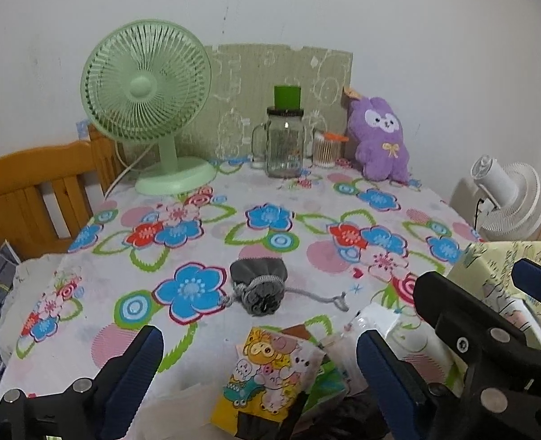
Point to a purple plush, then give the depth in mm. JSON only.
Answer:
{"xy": [379, 138], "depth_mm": 556}

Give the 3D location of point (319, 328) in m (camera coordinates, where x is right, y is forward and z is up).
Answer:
(0.048, 0.248, -0.103)

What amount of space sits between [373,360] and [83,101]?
0.497 meters

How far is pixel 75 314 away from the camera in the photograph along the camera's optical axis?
24.2cm

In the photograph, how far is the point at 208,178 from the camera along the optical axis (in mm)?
541

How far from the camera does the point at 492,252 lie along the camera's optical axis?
207 millimetres

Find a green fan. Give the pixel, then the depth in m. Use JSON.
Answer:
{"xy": [146, 98], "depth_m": 0.358}

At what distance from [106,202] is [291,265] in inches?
15.18

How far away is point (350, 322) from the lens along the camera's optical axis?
240mm

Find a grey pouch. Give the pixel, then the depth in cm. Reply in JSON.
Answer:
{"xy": [259, 284], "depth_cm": 24.7}

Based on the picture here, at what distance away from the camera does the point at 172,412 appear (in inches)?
5.85

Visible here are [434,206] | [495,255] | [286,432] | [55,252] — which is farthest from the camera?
[55,252]

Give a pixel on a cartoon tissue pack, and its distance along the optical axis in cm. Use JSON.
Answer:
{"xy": [271, 382], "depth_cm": 14.7}

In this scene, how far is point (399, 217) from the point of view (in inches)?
17.32

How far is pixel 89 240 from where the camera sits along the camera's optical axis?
36.7cm

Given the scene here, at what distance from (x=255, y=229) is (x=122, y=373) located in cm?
32.6

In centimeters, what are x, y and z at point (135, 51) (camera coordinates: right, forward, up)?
(-19.5, 32.1, 26.0)

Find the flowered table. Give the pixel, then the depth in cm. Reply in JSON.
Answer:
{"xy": [300, 191], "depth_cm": 50.4}

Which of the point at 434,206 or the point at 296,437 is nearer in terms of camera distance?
the point at 296,437

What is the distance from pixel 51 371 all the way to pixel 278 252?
0.985ft

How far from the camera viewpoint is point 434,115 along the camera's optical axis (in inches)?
25.86

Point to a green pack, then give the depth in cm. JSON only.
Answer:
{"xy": [326, 384], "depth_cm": 17.1}
